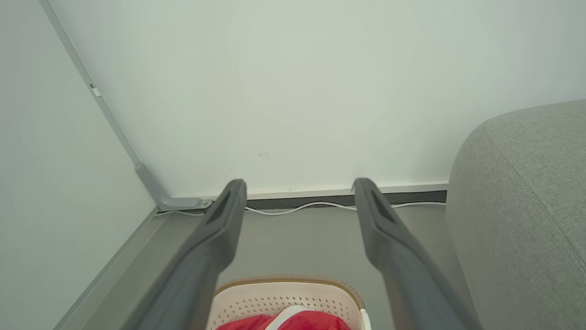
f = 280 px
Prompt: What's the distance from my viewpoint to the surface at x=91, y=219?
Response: Estimated at 66.3 cm.

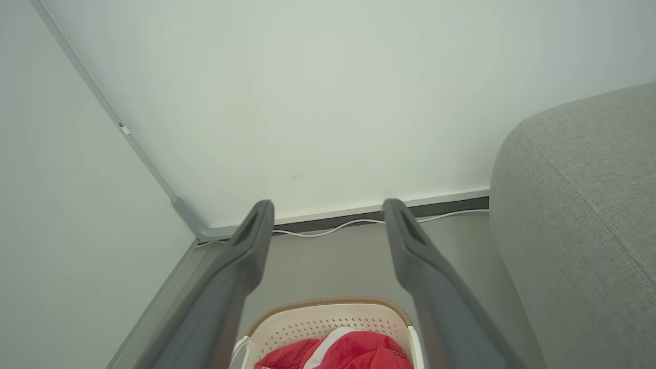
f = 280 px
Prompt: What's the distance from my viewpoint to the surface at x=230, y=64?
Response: Estimated at 59.9 cm.

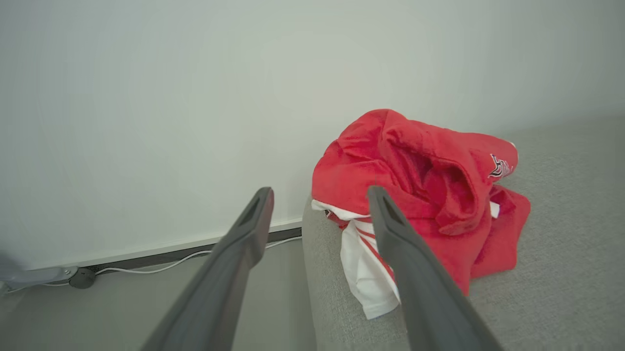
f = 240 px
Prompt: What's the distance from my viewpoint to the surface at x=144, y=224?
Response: Estimated at 58.2 cm.

